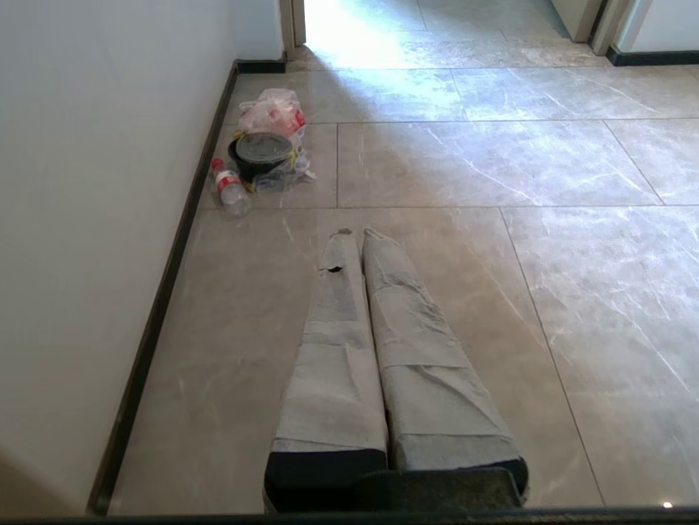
Does pixel (563, 29) lie beyond 10 ft of the camera? (Y/N) N
Please report the distance between the lens and pixel (688, 138). Report lengths in feet. Reply in plain English. Relative to the camera, pixel (688, 138) sits at a depth of 5 ft.
What's the camera's distance to pixel (535, 95) (feet)? Reply in plain English. The distance between the lens and pixel (535, 95) is 5 ft.
Let me know the depth of pixel (547, 93). Report lengths in feet. Reply in plain English. The depth at pixel (547, 93) is 5 ft.
